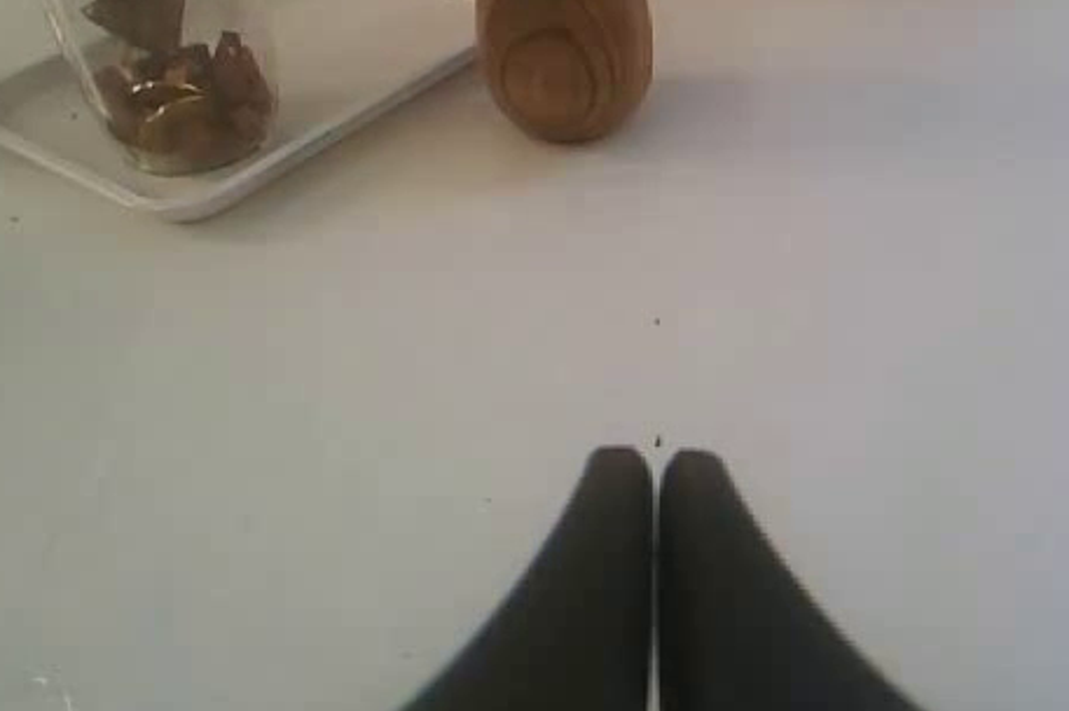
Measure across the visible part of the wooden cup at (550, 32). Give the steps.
Real size ≈ 7.1 cm
Edge pixels: (476, 32), (651, 32)
Size in pixels = 651 - 476 = 175 px
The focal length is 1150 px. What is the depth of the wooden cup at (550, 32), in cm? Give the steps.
Distance from the camera = focal length × real size / size in pixels = 1150 × 7.1 / 175 = 46.7 cm
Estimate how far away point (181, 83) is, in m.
0.457
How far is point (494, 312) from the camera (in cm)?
39.2
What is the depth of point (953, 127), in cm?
47.5
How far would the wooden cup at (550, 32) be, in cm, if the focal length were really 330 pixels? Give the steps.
Distance from the camera = focal length × real size / size in pixels = 330 × 7.1 / 175 = 13.4 cm
